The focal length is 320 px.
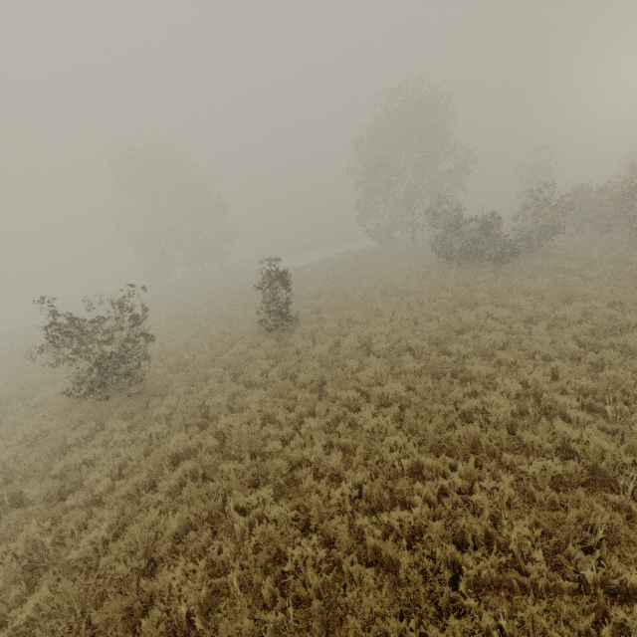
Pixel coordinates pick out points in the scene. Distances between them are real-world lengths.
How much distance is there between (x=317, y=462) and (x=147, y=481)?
3.67 metres

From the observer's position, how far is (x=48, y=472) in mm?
7758

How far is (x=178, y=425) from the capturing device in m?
8.37

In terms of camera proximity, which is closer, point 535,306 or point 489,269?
point 535,306

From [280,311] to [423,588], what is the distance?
11533mm

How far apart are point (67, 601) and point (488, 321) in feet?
38.2

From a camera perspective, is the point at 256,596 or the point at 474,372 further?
the point at 474,372

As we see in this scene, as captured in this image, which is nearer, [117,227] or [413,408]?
[413,408]

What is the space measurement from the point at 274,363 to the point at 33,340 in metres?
23.7

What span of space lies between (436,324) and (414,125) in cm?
2267

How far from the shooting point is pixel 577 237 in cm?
2144

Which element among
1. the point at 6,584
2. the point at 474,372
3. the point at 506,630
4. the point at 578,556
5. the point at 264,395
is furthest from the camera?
the point at 264,395

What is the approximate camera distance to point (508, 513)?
15.9ft

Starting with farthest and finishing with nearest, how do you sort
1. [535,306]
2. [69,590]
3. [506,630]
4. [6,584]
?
1. [535,306]
2. [6,584]
3. [69,590]
4. [506,630]

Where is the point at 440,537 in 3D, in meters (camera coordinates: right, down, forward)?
(1.69, 3.04, 4.42)

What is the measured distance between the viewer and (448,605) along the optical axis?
3.74 metres

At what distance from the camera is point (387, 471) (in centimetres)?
587

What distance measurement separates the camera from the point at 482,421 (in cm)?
662

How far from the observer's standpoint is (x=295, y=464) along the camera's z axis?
6.68 metres

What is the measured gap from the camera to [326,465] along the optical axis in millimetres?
6258

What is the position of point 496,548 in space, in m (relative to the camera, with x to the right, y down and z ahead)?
(2.28, 2.96, 4.09)
